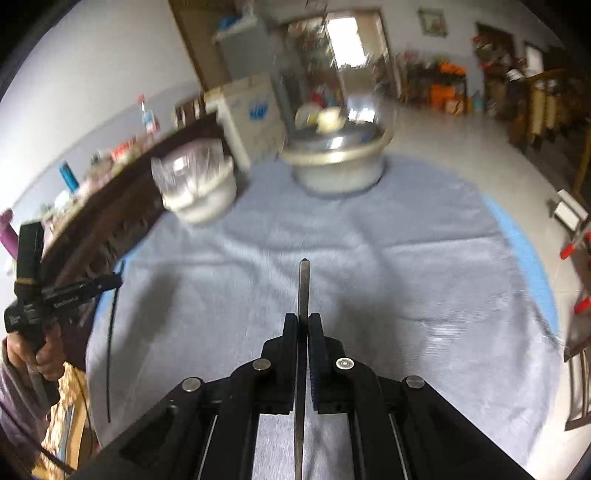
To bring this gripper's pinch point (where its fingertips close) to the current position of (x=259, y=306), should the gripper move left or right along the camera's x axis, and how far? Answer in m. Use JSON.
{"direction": "left", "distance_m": 0.051}

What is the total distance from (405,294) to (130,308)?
46.4cm

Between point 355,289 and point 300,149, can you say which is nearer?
point 355,289

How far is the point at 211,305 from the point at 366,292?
0.684 ft

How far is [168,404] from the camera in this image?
53 mm

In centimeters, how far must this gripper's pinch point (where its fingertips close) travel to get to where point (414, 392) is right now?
8.0

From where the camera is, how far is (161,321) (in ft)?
0.995

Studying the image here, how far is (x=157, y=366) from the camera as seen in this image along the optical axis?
0.820 ft

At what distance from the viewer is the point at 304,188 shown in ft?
1.398

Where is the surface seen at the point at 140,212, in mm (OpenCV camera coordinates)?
(-451, -136, 520)

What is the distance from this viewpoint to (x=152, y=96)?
4.015 feet

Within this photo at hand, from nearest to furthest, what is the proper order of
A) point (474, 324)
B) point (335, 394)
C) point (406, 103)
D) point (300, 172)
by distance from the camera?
point (335, 394), point (474, 324), point (300, 172), point (406, 103)

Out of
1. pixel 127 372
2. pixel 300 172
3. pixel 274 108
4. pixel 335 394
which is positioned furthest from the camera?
pixel 274 108

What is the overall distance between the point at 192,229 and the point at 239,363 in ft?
1.082

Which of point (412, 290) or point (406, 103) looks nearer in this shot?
point (412, 290)

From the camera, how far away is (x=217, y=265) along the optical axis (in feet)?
1.161

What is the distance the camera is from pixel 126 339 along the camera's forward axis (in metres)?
0.294

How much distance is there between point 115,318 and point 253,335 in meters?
0.331

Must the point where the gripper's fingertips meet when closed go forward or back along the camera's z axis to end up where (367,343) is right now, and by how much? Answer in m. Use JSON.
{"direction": "forward", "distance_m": 0.086}

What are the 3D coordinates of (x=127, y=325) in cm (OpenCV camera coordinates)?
(-31.4, 11.9, 31.5)

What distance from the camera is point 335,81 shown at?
3.175 metres

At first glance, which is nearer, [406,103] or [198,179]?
[198,179]

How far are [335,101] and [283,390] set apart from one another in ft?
14.061

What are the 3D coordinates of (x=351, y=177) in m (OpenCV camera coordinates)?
(0.089, -0.141, 0.362)

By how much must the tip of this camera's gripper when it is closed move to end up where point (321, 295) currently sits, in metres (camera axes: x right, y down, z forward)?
(0.026, 0.005, 0.140)

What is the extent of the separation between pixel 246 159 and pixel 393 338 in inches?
68.38

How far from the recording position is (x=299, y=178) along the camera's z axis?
407mm
